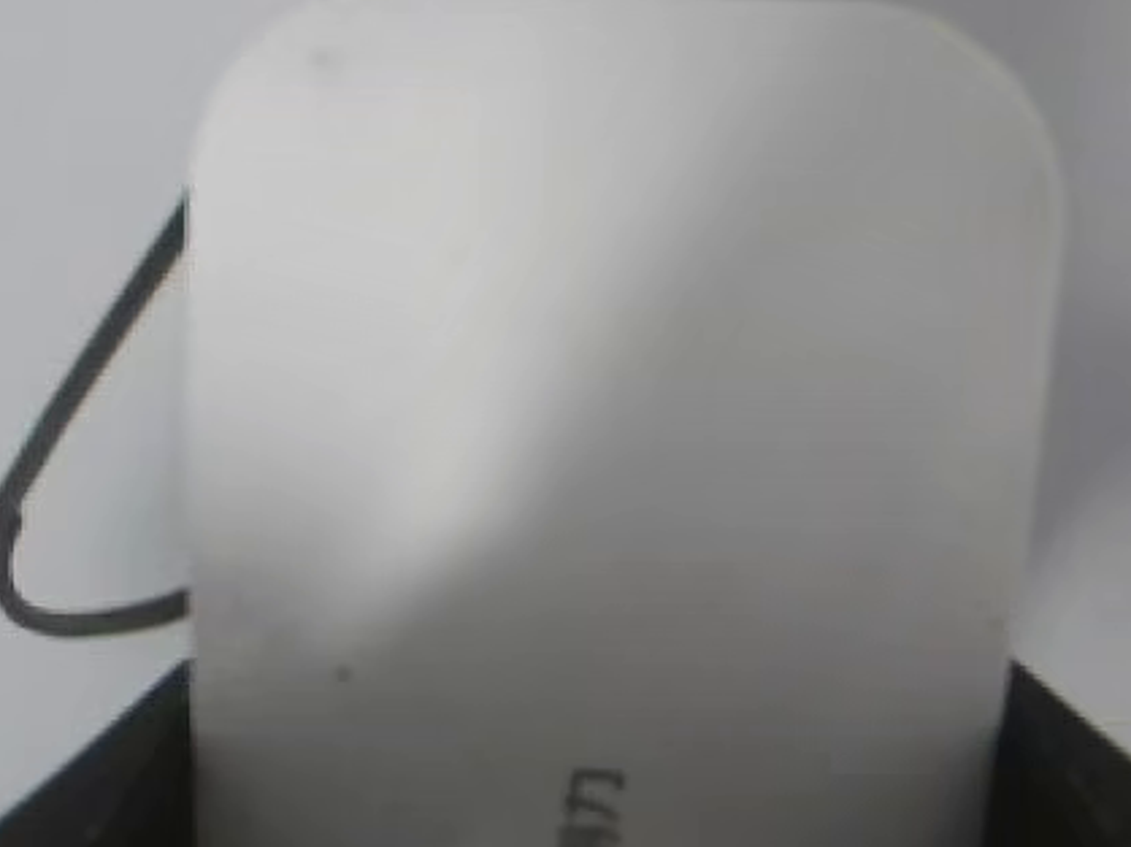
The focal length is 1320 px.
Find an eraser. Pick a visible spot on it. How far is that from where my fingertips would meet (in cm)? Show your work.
Where the fingertips would meet: pixel (580, 737), depth ≈ 12.1 cm
Eraser: pixel (602, 564), depth ≈ 9.4 cm
Ahead = object depth - fingertip depth = 9.4 - 12.1 = -2.7 cm
Right of the fingertips ≈ 0.2 cm
Down from the fingertips ≈ -1.8 cm
Total distance = sqrt(ahead^2 + right^2 + down^2) = sqrt((-2.7)^2 + 0.2^2 + (-1.8)^2) = 3.3 cm
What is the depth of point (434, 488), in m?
0.093
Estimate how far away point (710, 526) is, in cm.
9.3
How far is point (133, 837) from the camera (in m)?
0.087
